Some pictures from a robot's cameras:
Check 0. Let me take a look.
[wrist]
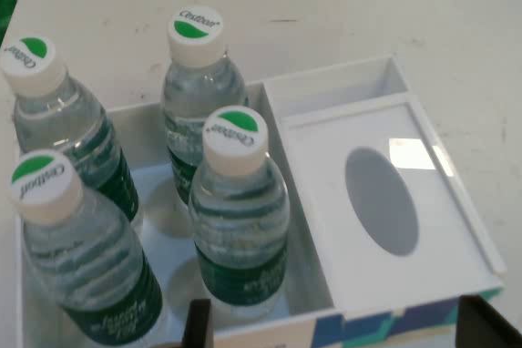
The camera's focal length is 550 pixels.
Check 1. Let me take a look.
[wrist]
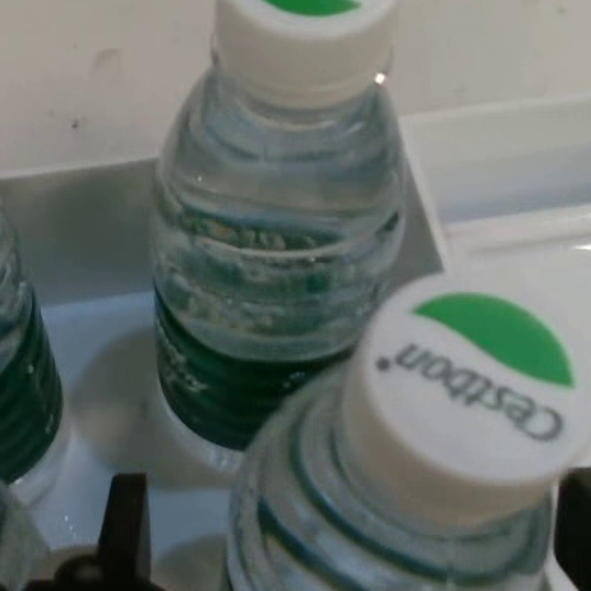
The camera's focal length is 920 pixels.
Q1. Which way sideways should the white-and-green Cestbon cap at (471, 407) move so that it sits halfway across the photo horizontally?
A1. left

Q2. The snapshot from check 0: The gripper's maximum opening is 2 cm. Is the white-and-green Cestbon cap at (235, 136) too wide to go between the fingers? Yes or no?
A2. yes

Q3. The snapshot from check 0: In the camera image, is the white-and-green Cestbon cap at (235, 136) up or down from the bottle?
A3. up

